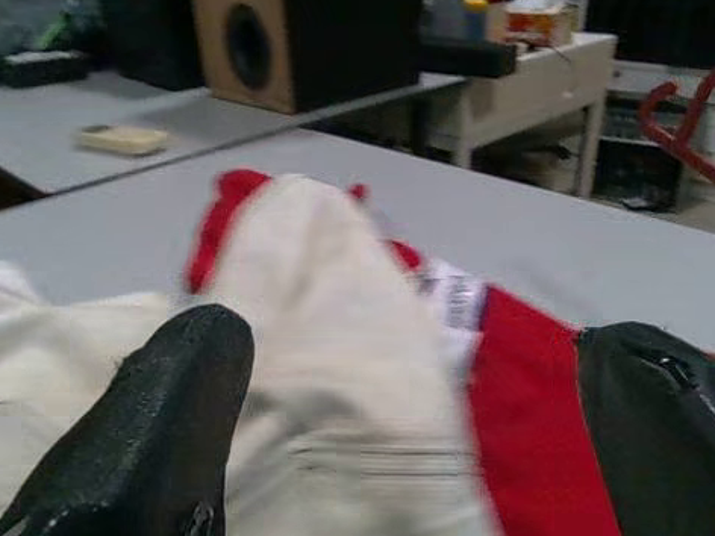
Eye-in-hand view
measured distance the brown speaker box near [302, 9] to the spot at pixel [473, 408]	27.9in
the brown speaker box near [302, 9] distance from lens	32.6in
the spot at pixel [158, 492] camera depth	2.5in
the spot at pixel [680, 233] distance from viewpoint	20.0in
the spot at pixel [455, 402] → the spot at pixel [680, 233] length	15.1in
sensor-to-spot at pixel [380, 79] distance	37.5in
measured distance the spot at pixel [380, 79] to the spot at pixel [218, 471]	36.4in
